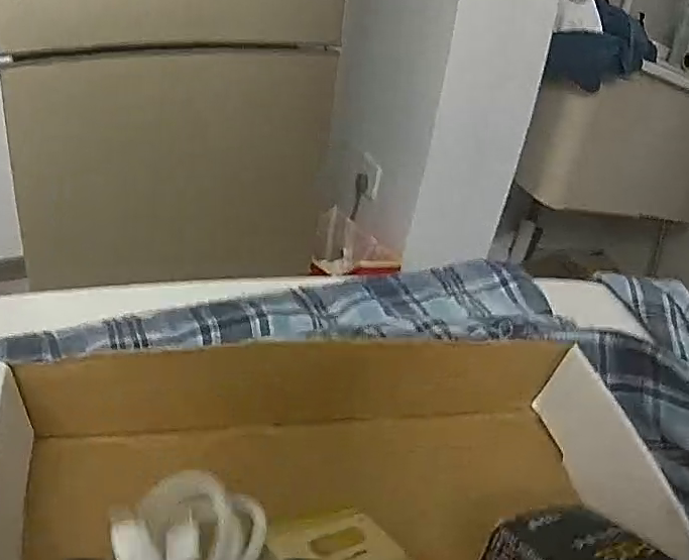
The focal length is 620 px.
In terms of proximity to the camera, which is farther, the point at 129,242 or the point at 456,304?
the point at 129,242

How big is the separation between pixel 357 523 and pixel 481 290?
217 mm

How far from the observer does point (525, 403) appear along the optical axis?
28.1cm

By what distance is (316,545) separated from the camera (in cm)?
16.6

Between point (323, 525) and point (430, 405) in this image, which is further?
point (430, 405)

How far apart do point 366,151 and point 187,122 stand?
2.037 feet

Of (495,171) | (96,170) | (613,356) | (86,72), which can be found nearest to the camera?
(613,356)

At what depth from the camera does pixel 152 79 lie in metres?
0.866

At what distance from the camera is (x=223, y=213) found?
3.434 feet

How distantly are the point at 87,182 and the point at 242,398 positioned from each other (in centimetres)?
80.4

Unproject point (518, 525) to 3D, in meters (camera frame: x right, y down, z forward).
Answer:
(0.059, 0.075, 0.184)

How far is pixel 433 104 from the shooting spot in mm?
1205

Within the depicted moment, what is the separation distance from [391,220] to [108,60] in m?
0.747

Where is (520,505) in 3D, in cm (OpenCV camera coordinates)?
(7.6, 8.7, 23.8)

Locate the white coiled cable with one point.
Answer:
(184, 543)

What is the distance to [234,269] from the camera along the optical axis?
112.2 cm

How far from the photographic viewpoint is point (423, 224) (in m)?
1.344

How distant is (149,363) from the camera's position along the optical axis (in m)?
0.207
